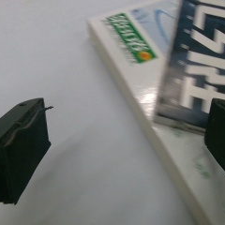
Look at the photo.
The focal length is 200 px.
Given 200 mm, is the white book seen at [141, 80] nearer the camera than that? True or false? True
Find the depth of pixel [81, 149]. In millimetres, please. 121
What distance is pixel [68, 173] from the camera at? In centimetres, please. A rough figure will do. 11
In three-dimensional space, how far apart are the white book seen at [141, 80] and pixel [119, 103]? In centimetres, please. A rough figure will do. 2
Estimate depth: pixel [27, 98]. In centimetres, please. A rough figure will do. 14
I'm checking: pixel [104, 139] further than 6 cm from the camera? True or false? True
